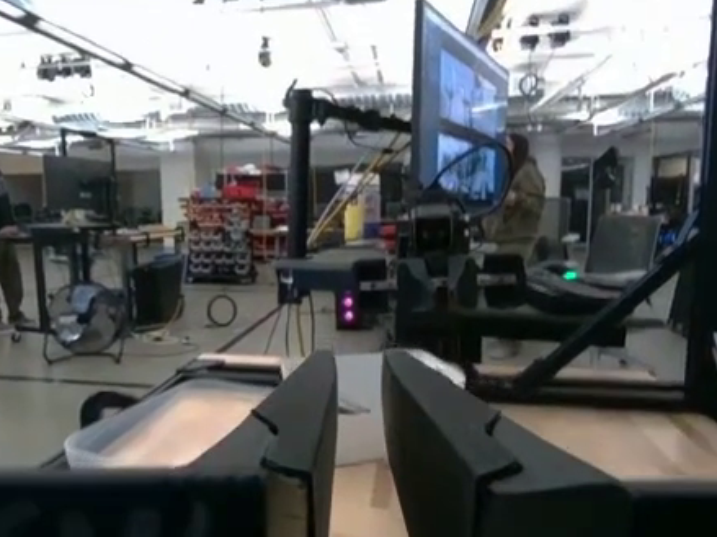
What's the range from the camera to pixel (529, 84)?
455.9 centimeters
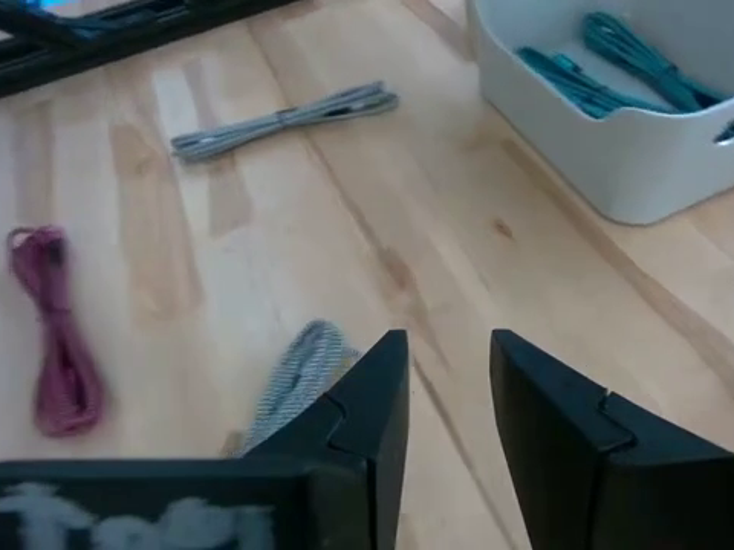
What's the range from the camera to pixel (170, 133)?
40.3 centimeters
